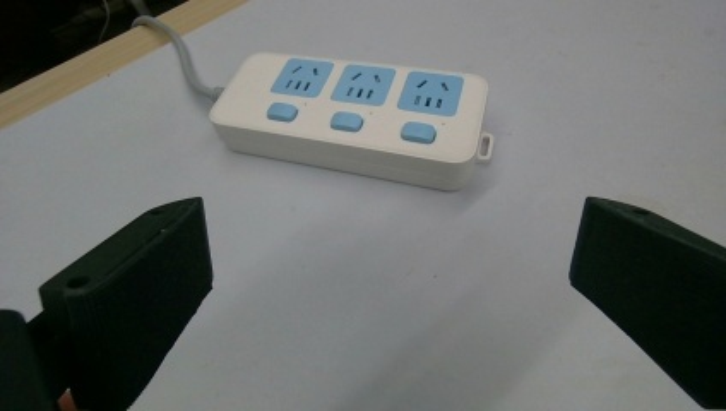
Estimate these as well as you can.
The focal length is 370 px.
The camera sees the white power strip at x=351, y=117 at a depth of 0.214 m.
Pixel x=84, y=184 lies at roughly 0.253 m from the camera.
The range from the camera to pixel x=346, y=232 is 0.211 m.
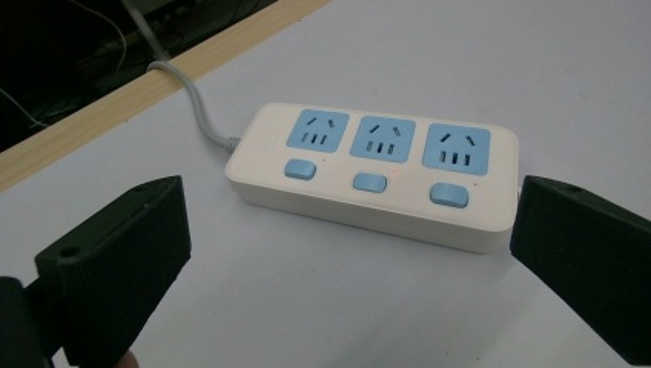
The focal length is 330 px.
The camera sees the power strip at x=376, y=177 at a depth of 0.186 m.
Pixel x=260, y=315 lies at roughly 0.182 m from the camera.
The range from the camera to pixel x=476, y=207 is 0.166 m.
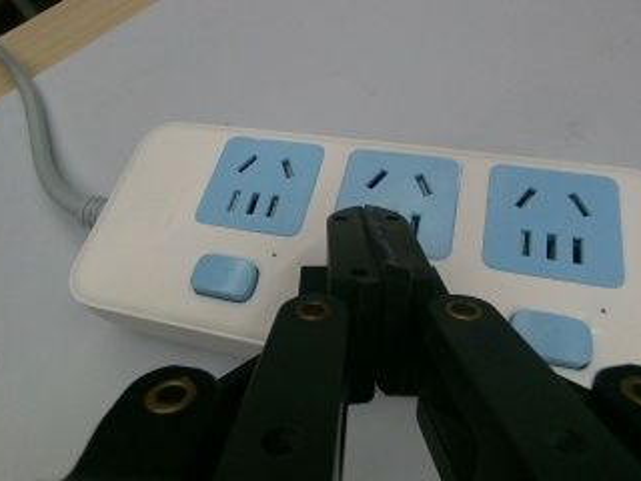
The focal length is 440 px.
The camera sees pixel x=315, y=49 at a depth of 0.206 m.
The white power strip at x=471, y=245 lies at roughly 0.115 m from the camera.
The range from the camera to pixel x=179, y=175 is 0.142 m.
